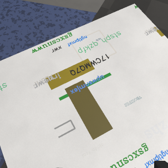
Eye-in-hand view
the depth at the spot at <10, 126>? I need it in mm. Approximately 200 mm.
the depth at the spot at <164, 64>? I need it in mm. Approximately 236 mm.
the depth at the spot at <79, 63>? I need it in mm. Approximately 231 mm.
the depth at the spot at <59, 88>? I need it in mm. Approximately 218 mm.
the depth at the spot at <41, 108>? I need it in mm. Approximately 208 mm.
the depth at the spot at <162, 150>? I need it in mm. Approximately 199 mm.
